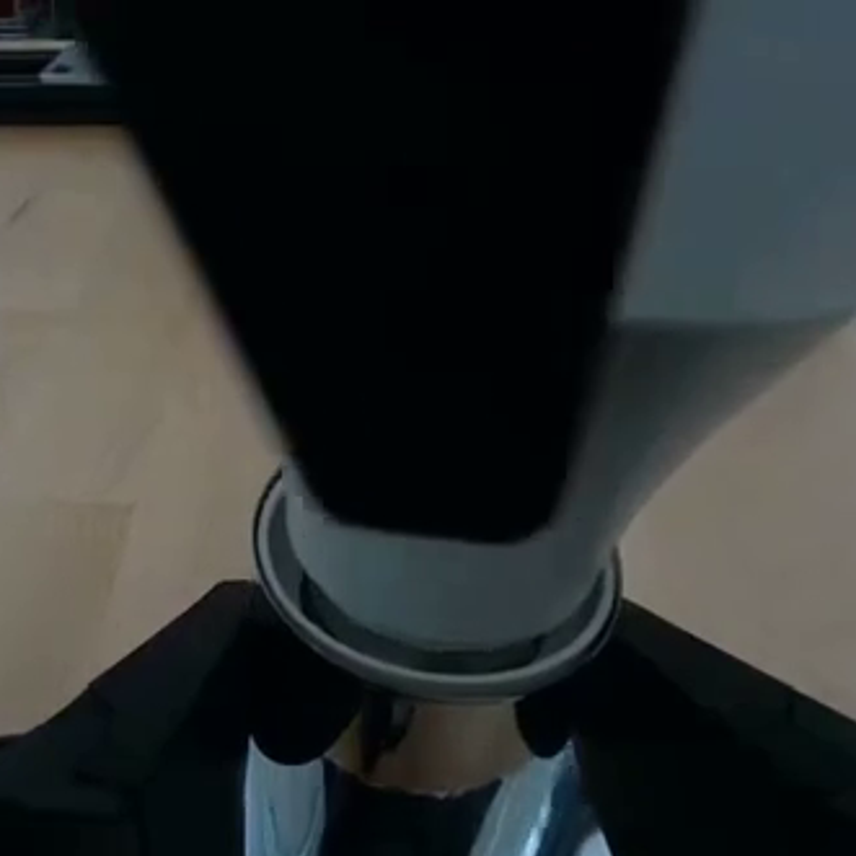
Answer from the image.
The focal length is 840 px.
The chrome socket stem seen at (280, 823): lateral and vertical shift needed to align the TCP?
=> Left by 1.6 centimetres and down by 2.0 centimetres.
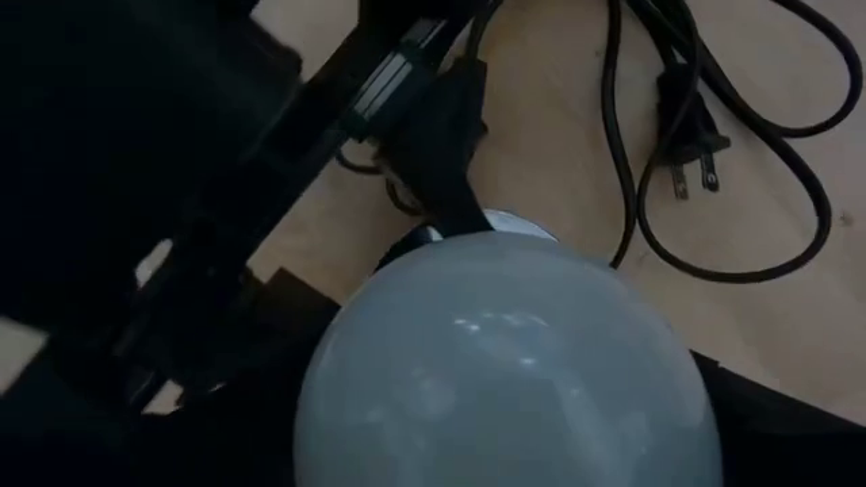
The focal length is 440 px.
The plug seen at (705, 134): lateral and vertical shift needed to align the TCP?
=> Right by 9.8 centimetres and up by 3.6 centimetres.
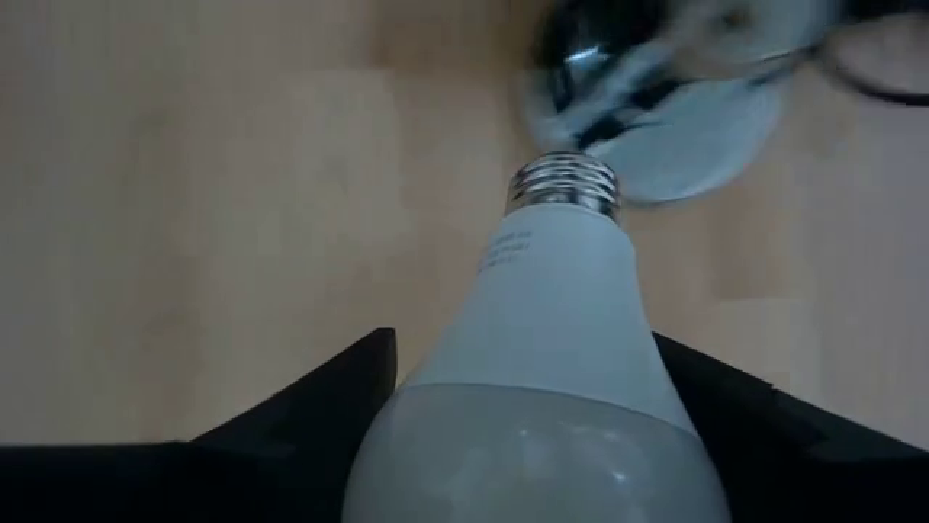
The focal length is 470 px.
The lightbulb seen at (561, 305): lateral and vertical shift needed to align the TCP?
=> Right by 0.4 centimetres and up by 2.4 centimetres.
